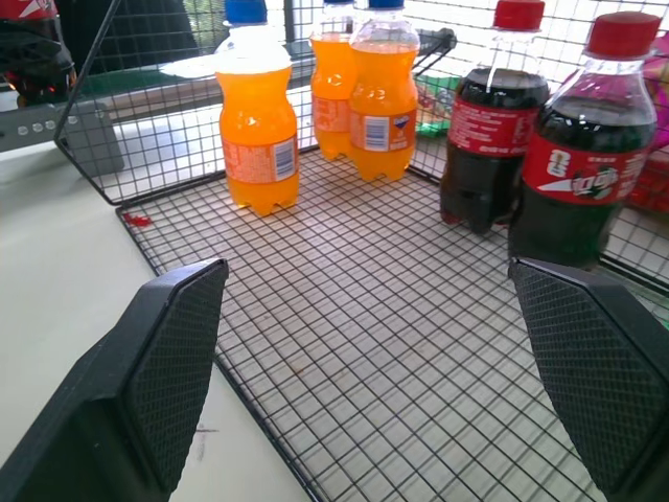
(1) how far away is the spot at (351,303) from the camera in this shot
Answer in a sentence.
Solution: The image puts the spot at (351,303) at a depth of 27.8 cm.
(2) If you measured from the camera, would the spot at (561,293) or the spot at (463,479) be closer? Answer in a sentence.
Solution: Of the spot at (561,293) and the spot at (463,479), the one in front from the camera's view is the spot at (561,293).
(3) How far do you reckon the spot at (463,479) is from the spot at (506,90)? Answer in a sentence.
Solution: The estimated distance from the spot at (506,90) to the spot at (463,479) is 22.7 cm.
(4) Find the difference in distance from the camera, the spot at (337,109) versus the spot at (645,442). Answer in a sentence.
Solution: The difference in camera distance, the spot at (337,109) minus the spot at (645,442), is 34.1 cm.
(5) Determine whether the spot at (506,90) is positioned farther from the camera than the spot at (628,304). Write 1 for yes and 0 for no.
Solution: 1
(6) How far do you reckon the spot at (628,304) is from the spot at (337,109)? Answer in a sentence.
Solution: In the real scene, the spot at (628,304) and the spot at (337,109) are separated by 36.5 cm, point to point.
